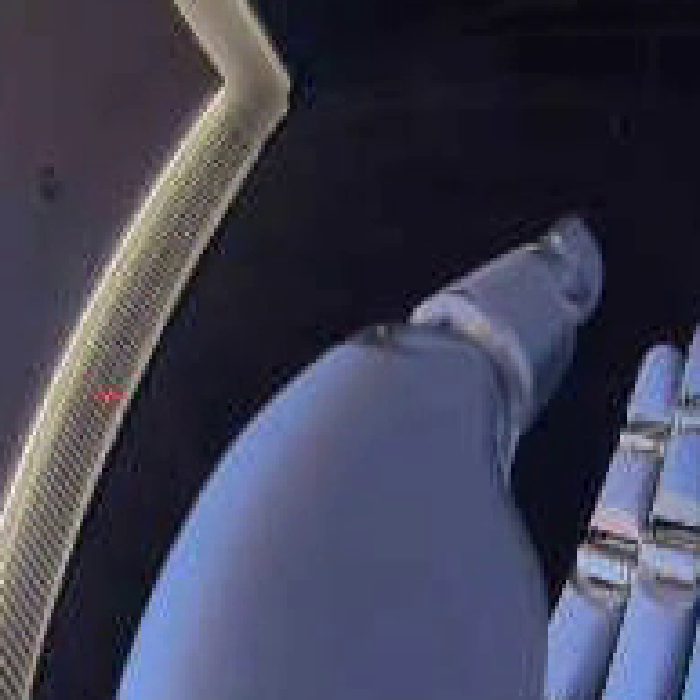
Operator: If you measured straight from the point at (x=85, y=473) to the point at (x=194, y=168) with a ruler, what would you get (feet)? Digits only.
Robot: 3
Operator: Camera distance of the point at (x=194, y=168) (feet)? Digits only.
Robot: 5
Operator: Report the depth value at the point at (x=172, y=255). Give it in feet. Digits only.
Robot: 5
Operator: Estimate depth: the point at (x=85, y=473). Give it in feet. Digits only.
Robot: 4
Operator: From where the camera sits, does the point at (x=99, y=266) lie nearer than the point at (x=545, y=23)?
Robot: no
Operator: What's the as-the-crow-flies distance from the point at (x=618, y=248) to the point at (x=99, y=266) (feet)? Digits only.
Robot: 5
Operator: i need the depth for the point at (x=77, y=255)
Give it in feet. Digits only.
Robot: 5
Operator: What's the depth of the point at (x=618, y=248) in this frame (feet)? Digits only.
Robot: 2
